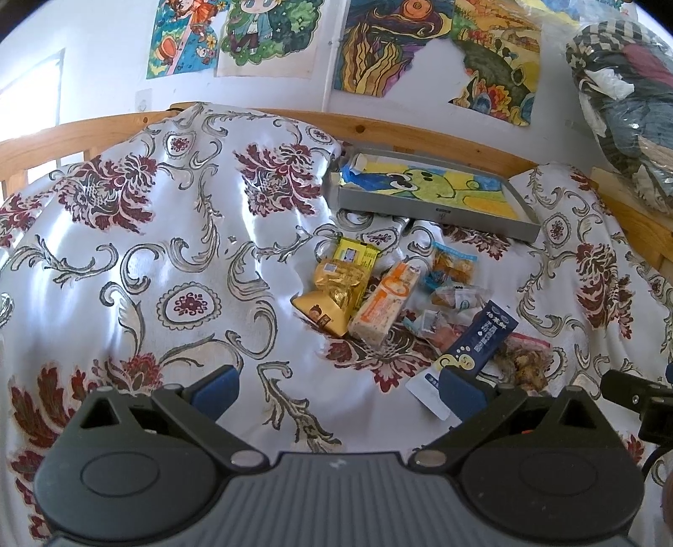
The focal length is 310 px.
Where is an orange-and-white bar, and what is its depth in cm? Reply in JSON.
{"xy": [385, 301], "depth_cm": 32.5}
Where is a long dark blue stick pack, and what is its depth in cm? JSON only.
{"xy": [475, 343], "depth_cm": 27.8}
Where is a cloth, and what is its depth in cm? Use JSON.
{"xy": [168, 253], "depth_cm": 31.5}
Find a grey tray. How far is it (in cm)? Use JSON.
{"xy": [425, 215], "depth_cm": 47.1}
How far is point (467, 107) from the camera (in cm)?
64.4
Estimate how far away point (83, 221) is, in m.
0.242
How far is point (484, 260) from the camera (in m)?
0.420
